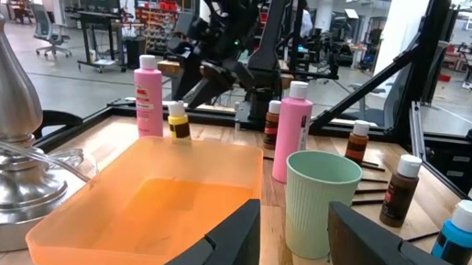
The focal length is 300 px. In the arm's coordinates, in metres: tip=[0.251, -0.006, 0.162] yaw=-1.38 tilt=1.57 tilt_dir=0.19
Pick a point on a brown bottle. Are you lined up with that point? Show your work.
Brown bottle: at (404, 179)
Spot straight below the gripper: below the picture
Gap right in the picture ≈ 0.209 m
Gap up in the picture ≈ 0.324 m
Picture right, in the arm's axes = (cos(yaw), sin(yaw)) = (cos(-1.38), sin(-1.38)) = (0.190, -0.982)
Picture up, in the arm's axes = (-sin(yaw), cos(yaw)) = (0.982, 0.190)
Move = gap right · picture right + gap up · picture up = 0.209 · (0.190, -0.982) + 0.324 · (0.982, 0.190) = (0.358, -0.144) m
Goal = tip + move = (0.251, -0.006) + (0.358, -0.144) = (0.609, -0.150) m
Distance to move = √(0.358² + (-0.144)²) = 0.386 m
Lined up (within 0.02 m)? 0.386 ≥ 0.02, so no
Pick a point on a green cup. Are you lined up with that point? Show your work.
Green cup: at (331, 183)
Spot straight below the gripper: below the picture
Gap right in the picture ≈ 0.060 m
Gap up in the picture ≈ 0.185 m
Picture right, in the arm's axes = (cos(yaw), sin(yaw)) = (cos(-1.38), sin(-1.38)) = (0.190, -0.982)
Picture up, in the arm's axes = (-sin(yaw), cos(yaw)) = (0.982, 0.190)
Move = gap right · picture right + gap up · picture up = 0.060 · (0.190, -0.982) + 0.185 · (0.982, 0.190) = (0.193, -0.024) m
Goal = tip + move = (0.251, -0.006) + (0.193, -0.024) = (0.444, -0.030) m
Distance to move = √(0.193² + (-0.024)²) = 0.194 m
Lined up (within 0.02 m)? 0.194 ≥ 0.02, so no
